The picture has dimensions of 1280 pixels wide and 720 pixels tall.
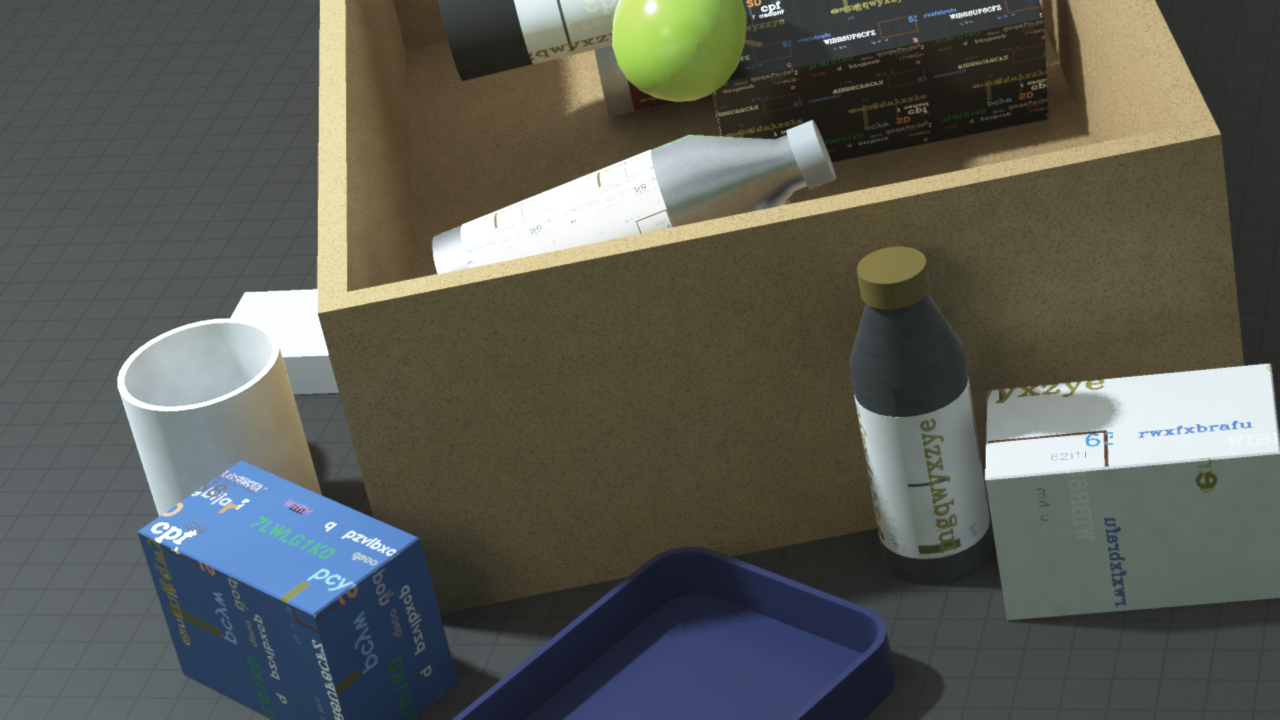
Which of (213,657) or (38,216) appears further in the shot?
(38,216)

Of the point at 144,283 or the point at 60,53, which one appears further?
the point at 60,53

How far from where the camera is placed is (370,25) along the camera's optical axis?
1.820 meters

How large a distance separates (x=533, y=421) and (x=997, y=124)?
17.23 inches

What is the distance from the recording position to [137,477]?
1.674 meters

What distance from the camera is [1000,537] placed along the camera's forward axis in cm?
142.1

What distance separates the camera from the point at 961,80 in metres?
1.769

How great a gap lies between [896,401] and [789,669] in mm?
127

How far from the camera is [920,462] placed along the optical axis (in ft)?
4.730

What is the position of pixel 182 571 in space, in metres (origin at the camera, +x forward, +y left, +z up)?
(1.469, 0.204, -0.094)

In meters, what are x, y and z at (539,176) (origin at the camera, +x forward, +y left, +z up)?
(1.859, 0.057, 0.103)

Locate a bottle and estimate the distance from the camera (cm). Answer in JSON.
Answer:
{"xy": [917, 426], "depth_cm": 143.1}

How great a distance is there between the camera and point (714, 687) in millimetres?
1439

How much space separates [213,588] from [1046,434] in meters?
0.372

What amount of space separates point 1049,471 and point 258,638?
353mm

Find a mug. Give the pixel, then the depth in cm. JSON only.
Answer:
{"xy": [219, 424], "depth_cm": 153.7}

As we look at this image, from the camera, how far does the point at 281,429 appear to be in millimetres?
1561

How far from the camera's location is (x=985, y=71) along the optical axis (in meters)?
1.765

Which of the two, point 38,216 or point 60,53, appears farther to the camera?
point 60,53
